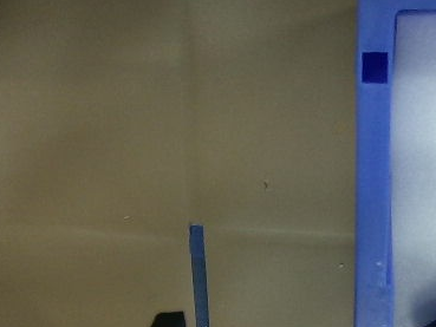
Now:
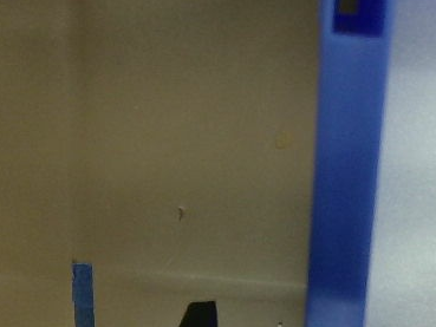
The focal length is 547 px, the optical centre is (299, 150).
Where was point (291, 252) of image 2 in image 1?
[346, 210]
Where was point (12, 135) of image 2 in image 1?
[144, 135]
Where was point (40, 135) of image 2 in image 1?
[164, 134]
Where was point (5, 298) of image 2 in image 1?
[142, 252]
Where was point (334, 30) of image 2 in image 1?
[363, 81]
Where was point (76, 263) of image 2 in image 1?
[191, 225]
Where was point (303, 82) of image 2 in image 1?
[349, 87]
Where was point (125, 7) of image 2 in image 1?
[221, 41]
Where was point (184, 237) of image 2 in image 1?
[268, 203]
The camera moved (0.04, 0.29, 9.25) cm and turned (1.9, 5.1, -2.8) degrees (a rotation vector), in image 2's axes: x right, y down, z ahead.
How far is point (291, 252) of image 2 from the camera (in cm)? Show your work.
In image 1: (346, 210)
Lens distortion: small
With the camera's turn undone = (346, 210) rotated by (-1.9, -5.1, 2.8) degrees = (294, 229)
Parallax in y = 229 - 252 = -23 px
Pixels from centre = 229 - 150 = 79 px
Depth = (focal length · move down - pixels from centre · move ahead) / parallax = (547 · 0.29 - 79 · 9.25) / (-23) = (158.63 - 730.75) / (-23) = -572.12 / (-23) = 24.9 cm
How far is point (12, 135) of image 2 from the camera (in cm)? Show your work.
In image 1: (144, 135)
Lens distortion: small
With the camera's turn undone = (144, 135) rotated by (-1.9, -5.1, 2.8) degrees = (91, 144)
Parallax in x = 91 - 12 = 79 px
Pixels from centre = 91 - 299 = -208 px
Depth = (focal length · move right - pixels from centre · move ahead) / parallax = (547 · 0.04 - (-208) · 9.25) / 79 = (21.88 - (-1924)) / 79 = 1945.88 / 79 = 24.6 cm
